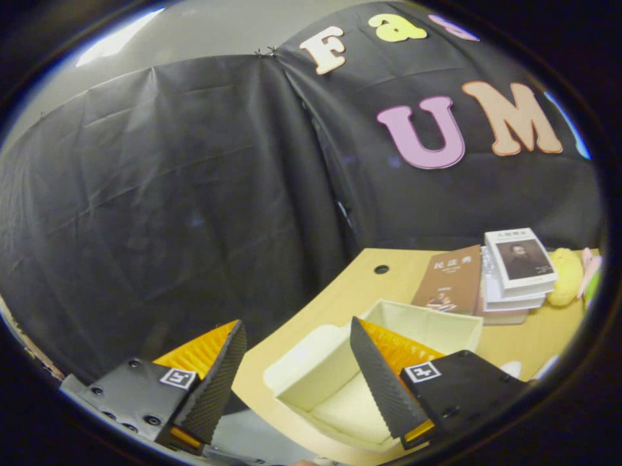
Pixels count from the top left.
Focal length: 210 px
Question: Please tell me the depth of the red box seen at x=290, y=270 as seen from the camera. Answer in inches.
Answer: Can't see any red box.

Question: Point to the brown book, then give the depth in inches.
Answer: x=451, y=277, 17.9 inches

Question: Locate the cream storage box and estimate the distance from the camera (inches).
Answer: x=332, y=382, 11.4 inches

